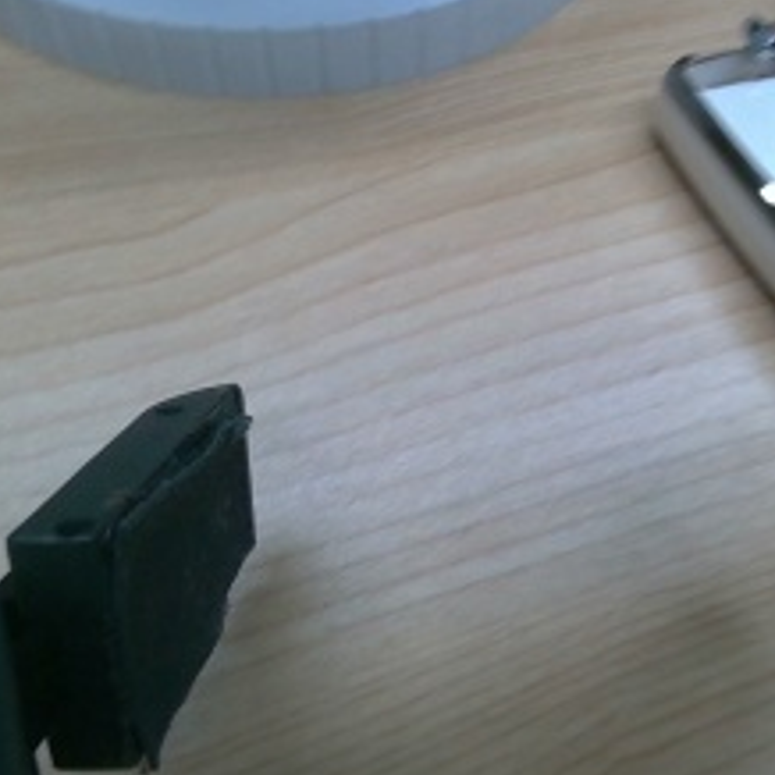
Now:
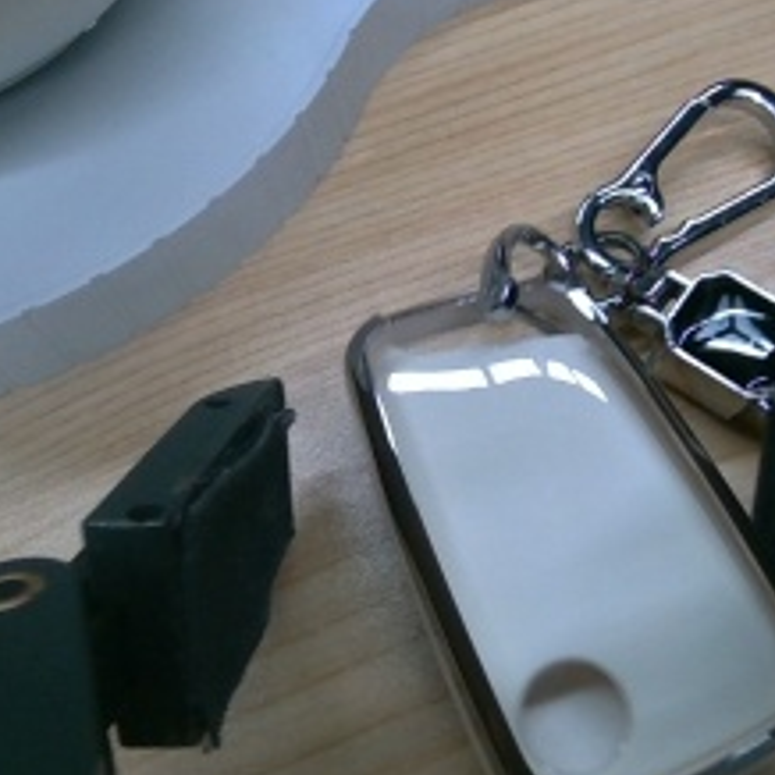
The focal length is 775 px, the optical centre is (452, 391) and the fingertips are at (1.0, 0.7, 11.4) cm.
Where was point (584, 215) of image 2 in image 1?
out of view
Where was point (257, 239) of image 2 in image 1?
[552, 9]
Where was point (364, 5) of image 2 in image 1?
out of view
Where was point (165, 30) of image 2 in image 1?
out of view
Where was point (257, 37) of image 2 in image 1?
out of view
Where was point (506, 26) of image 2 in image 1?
out of view
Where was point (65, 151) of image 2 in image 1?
out of view
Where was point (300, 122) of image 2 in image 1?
out of view
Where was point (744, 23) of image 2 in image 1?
out of view
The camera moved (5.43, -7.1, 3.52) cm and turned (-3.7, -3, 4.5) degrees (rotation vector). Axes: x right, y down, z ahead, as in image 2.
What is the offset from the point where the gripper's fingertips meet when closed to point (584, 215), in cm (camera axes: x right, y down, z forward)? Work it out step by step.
In image 1: out of view, so can't triangulate
Depth: about 12.3 cm
Right of the camera = (x - centre x) * depth / focal length = (584 - 452) * 12.3 / 775 = 2.1 cm
Down from the camera = (y - centre y) * depth / focal length = (215 - 391) * 12.3 / 775 = -2.8 cm
Offset = (right, down, depth) - fingertips = (2.1, -2.8, 12.3) - (1.0, 0.7, 11.4) = (1.1, -3.5, 0.9) cm
Would the fingertips close on that exact spot? no
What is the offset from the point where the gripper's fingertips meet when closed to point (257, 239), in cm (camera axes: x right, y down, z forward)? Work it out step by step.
In image 1: (552, 9)
Lens distortion: small
Without the rotation = (552, 9) rotated by (3.7, 3, -4.5) degrees = (564, -67)
Disparity in x = 564 - 257 = 307 px
Pixels from centre = 564 - 452 = 112 px
Depth = (focal length * move right - pixels from centre * move ahead) / disparity = (775 * 5.43 - 112 * 3.52) / 307 = (4208.25 - 394.24) / 307 = 3814.01 / 307 = 12.4 cm
Right of the camera = (x - centre x) * depth / focal length = (257 - 452) * 12.4 / 775 = -3.1 cm
Down from the camera = (y - centre y) * depth / focal length = (239 - 391) * 12.4 / 775 = -2.4 cm
Offset = (right, down, depth) - fingertips = (-3.1, -2.4, 12.4) - (1.0, 0.7, 11.4) = (-4.1, -3.1, 1.0) cm
Would the fingertips close on that exact spot? no
